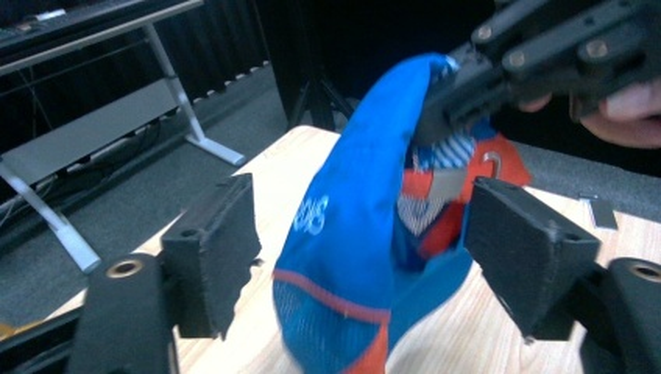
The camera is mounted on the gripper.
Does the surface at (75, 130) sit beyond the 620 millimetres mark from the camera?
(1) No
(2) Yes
(2)
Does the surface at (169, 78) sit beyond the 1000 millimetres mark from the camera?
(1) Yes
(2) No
(1)
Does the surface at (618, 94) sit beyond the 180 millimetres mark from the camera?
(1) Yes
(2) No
(2)
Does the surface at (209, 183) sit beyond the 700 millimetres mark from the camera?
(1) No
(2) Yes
(2)
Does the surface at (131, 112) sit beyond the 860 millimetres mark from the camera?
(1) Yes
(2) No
(1)
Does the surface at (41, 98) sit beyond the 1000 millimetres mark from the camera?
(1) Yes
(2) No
(1)
